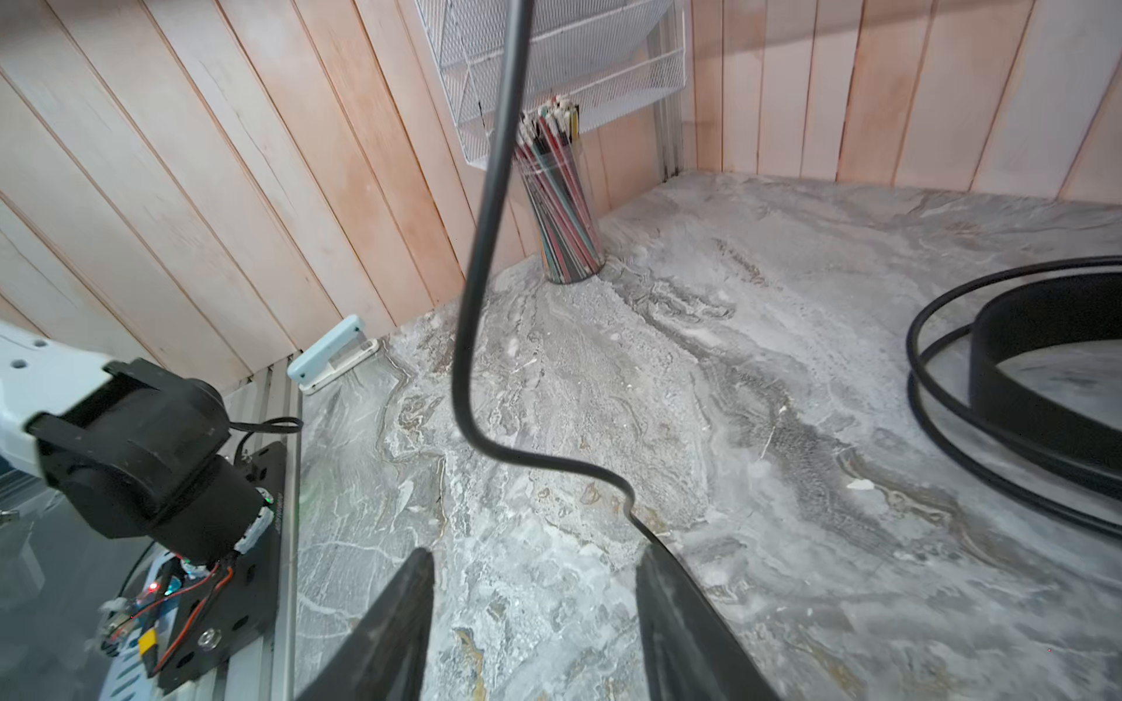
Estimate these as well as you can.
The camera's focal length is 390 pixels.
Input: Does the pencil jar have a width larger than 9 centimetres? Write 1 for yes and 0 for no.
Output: 0
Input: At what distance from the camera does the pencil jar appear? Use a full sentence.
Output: The range from the camera to the pencil jar is 43.5 centimetres.
